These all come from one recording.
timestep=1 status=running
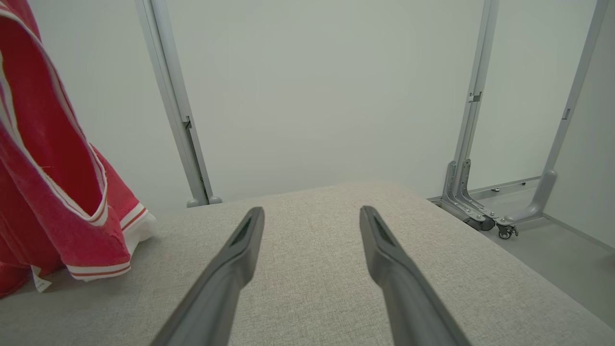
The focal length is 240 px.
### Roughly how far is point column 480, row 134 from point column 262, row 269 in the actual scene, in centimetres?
104.3 cm

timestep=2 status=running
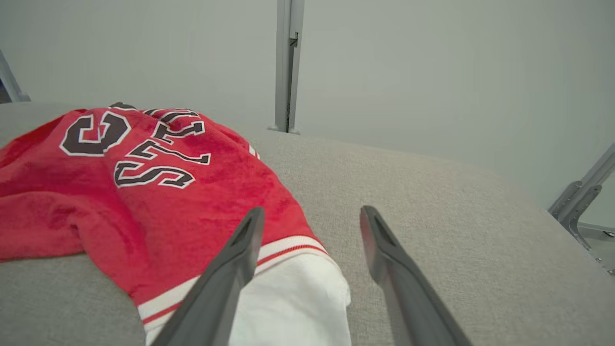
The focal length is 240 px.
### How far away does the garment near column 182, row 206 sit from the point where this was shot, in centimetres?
17.9 cm

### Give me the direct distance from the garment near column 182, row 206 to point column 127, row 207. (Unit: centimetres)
6.0 cm

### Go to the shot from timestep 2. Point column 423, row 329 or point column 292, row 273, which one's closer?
point column 423, row 329

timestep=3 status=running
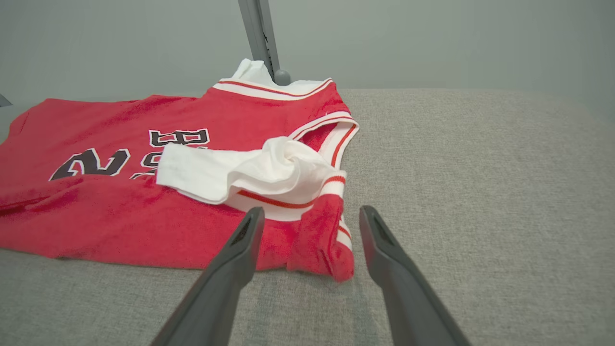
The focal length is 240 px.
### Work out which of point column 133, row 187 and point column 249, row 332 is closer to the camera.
point column 249, row 332

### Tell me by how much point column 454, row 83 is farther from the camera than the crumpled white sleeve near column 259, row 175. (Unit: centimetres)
43.1 cm

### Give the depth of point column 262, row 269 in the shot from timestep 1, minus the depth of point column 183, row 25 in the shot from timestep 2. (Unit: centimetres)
-35.4 cm

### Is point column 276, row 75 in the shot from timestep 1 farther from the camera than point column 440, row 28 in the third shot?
yes

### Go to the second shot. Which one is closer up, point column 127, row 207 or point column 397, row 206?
point column 127, row 207

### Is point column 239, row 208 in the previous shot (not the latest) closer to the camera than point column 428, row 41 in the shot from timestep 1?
yes

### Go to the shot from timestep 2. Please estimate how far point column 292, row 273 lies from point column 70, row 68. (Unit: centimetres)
106.9 cm

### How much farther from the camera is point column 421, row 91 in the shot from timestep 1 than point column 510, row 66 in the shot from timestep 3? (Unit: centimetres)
30.7 cm

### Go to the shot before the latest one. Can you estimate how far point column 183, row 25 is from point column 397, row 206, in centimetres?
73.0 cm

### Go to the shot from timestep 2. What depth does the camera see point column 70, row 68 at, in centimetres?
75.1 cm

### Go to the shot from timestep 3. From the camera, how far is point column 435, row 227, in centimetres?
15.9 cm

